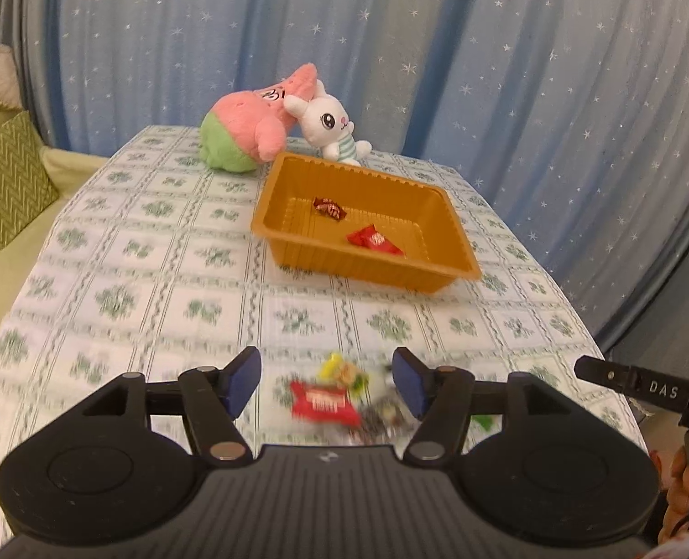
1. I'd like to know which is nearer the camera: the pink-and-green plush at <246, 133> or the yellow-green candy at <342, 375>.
The yellow-green candy
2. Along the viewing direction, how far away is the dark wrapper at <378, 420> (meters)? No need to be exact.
Roughly 0.26 meters
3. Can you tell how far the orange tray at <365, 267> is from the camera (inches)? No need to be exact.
Roughly 15 inches
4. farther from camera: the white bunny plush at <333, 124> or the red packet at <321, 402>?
The white bunny plush
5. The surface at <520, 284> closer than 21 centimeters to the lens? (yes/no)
No
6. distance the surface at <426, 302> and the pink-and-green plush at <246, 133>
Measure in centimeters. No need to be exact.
Roughly 36 centimeters
